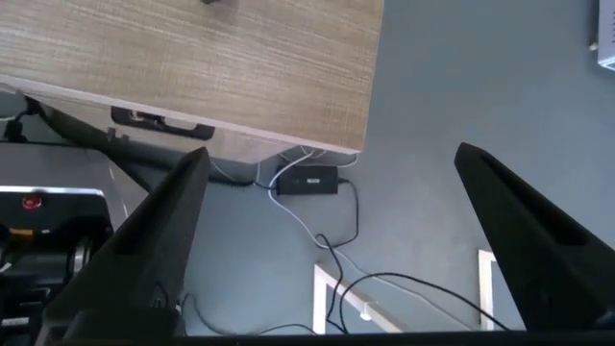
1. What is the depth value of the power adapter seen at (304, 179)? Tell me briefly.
The power adapter seen at (304, 179) appears at a camera distance of 104.7cm.
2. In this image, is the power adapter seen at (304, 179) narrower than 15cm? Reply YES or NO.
YES.
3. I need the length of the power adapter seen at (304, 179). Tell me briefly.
Tip to tip, the power adapter seen at (304, 179) measures about 20.8cm.
